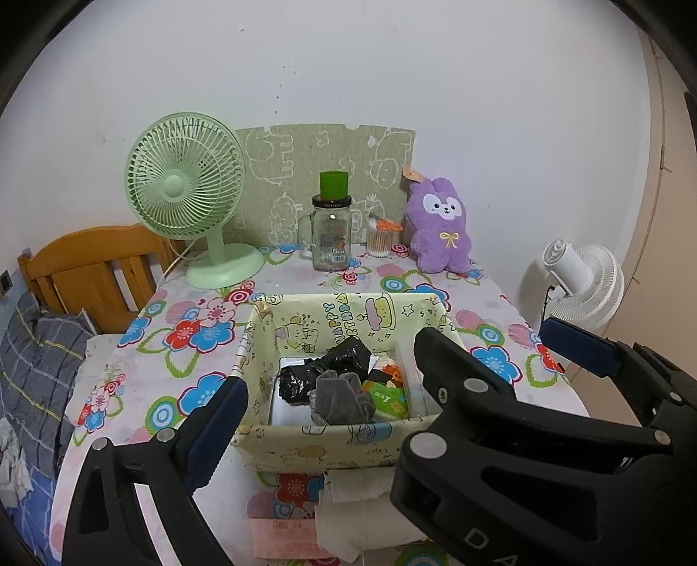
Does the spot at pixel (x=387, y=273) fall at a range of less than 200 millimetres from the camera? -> No
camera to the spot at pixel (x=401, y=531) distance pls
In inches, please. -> 5.6
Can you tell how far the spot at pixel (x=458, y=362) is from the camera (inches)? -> 3.3
